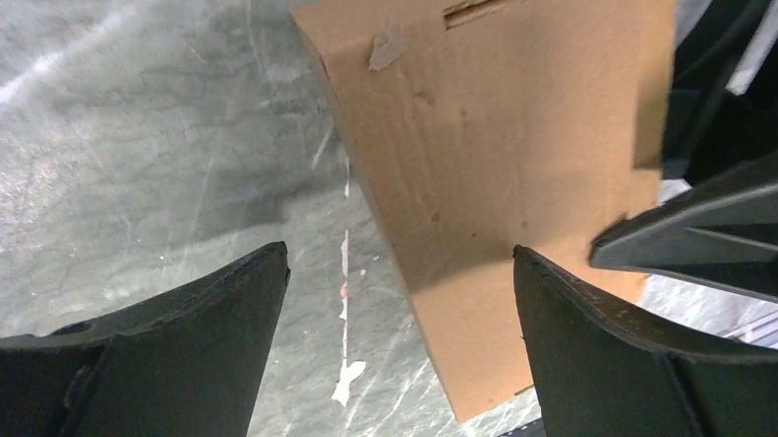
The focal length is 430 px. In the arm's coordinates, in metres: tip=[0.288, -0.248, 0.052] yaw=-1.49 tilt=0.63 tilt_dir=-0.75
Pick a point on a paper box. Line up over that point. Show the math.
Paper box: at (492, 62)
Going straight down, the gripper lands at: (399, 252)
Offset right in the picture: about 0.018 m
Offset up in the picture: about 0.066 m
Picture right, in the arm's axes = (cos(yaw), sin(yaw)) = (cos(-1.49), sin(-1.49)) = (0.081, -0.997)
Picture up, in the arm's axes = (-sin(yaw), cos(yaw)) = (0.997, 0.081)
Move = offset right * picture right + offset up * picture up = 0.018 * (0.081, -0.997) + 0.066 * (0.997, 0.081) = (0.067, -0.013) m
Target = tip + move = (0.288, -0.248) + (0.067, -0.013) = (0.355, -0.261) m
Distance to move = sqrt(0.067^2 + (-0.013)^2) = 0.068 m
Lined up already (within 0.02 m)? 0.068 >= 0.02, so no
